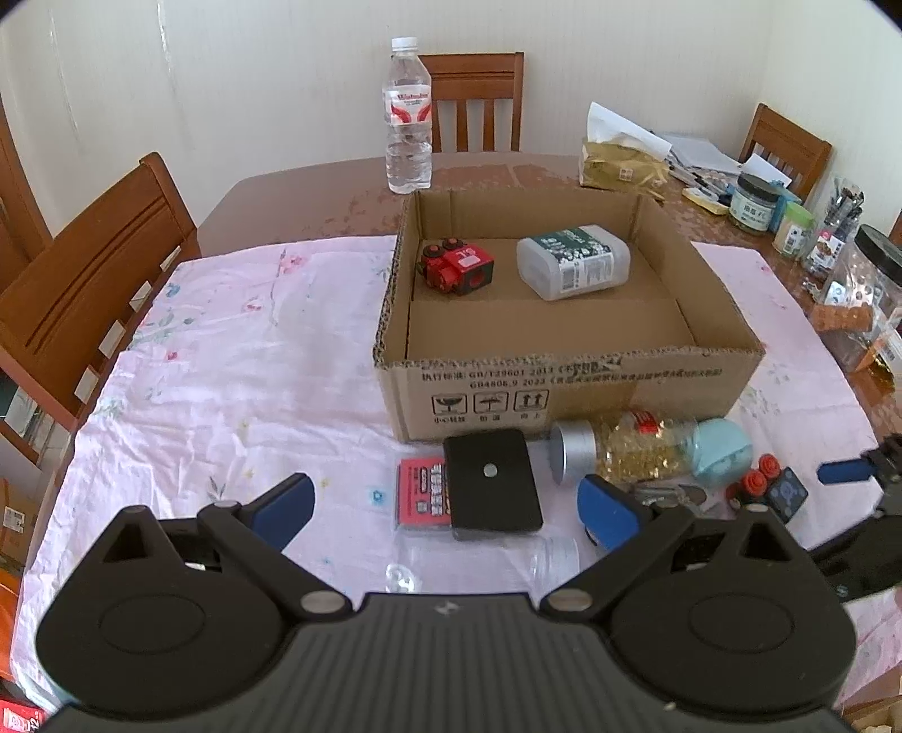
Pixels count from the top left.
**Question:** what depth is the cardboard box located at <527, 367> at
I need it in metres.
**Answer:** Depth: 0.223 metres.

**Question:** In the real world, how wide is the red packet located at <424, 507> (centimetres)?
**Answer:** My estimate is 3.0 centimetres.

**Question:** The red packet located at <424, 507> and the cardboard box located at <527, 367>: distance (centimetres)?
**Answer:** Around 10.1 centimetres, point to point.

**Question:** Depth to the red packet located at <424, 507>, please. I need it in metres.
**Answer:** Close to 0.239 metres.

